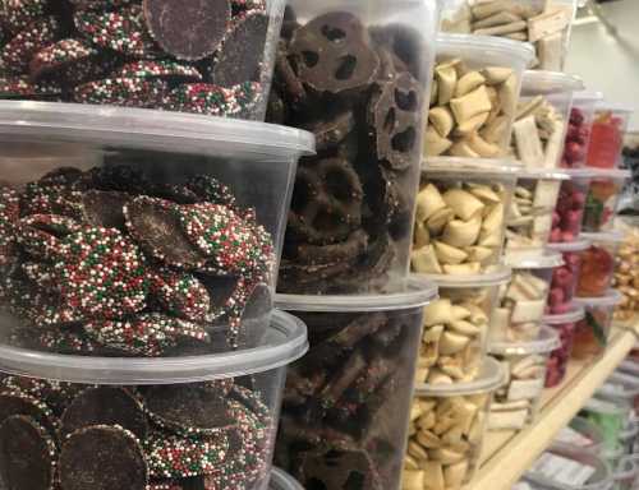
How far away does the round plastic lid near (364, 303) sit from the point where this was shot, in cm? 61.2 cm
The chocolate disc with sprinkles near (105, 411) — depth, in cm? 48.8 cm
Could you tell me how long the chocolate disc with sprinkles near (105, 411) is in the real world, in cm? 3.7 cm
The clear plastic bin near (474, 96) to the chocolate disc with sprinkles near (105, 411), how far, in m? 0.341 m
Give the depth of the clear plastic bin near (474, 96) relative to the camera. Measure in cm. 69.2 cm
